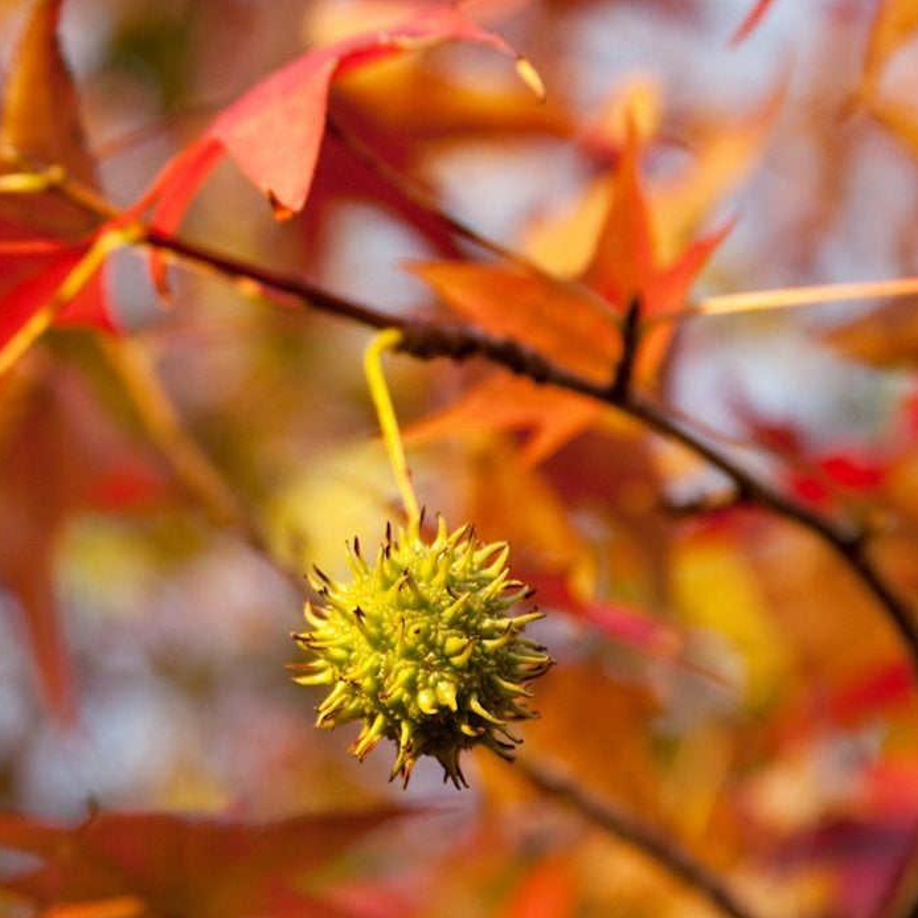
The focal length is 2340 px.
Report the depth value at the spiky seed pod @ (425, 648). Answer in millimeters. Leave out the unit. 280
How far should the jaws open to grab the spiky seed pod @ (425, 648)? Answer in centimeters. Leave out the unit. 3.2
